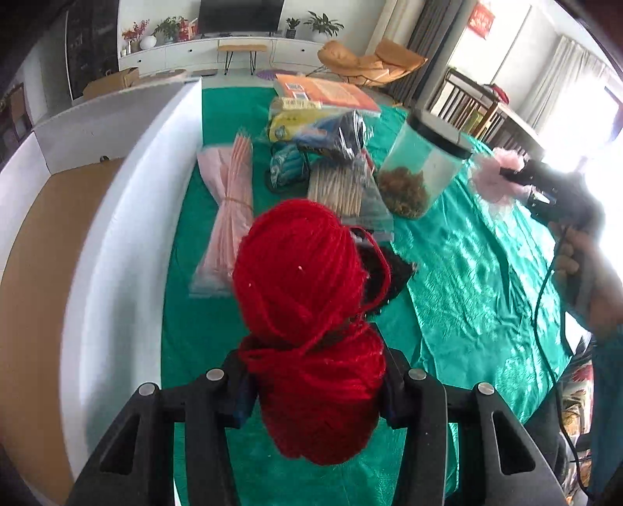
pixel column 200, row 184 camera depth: 25.8 cm.
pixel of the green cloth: column 467, row 280
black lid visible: Y.
